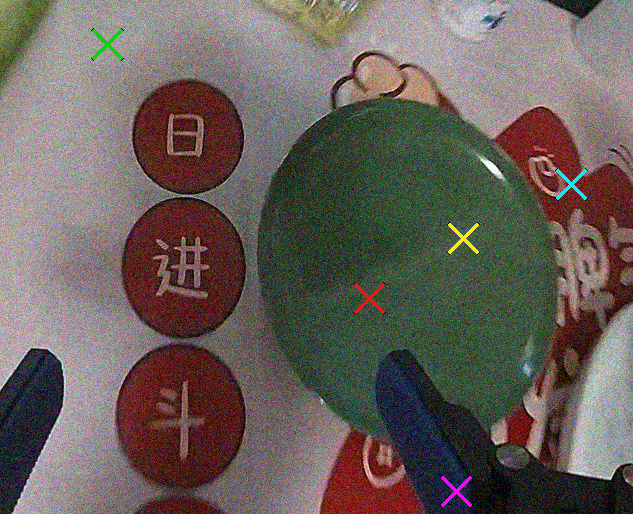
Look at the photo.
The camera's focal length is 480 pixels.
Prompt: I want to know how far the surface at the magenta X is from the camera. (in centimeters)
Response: 7.6 cm

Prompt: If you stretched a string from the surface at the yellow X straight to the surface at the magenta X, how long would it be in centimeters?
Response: 19.3 cm

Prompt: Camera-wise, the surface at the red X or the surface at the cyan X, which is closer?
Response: The surface at the red X

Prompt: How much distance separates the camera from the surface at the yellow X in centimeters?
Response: 25.4 cm

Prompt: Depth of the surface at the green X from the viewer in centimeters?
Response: 22.4 cm

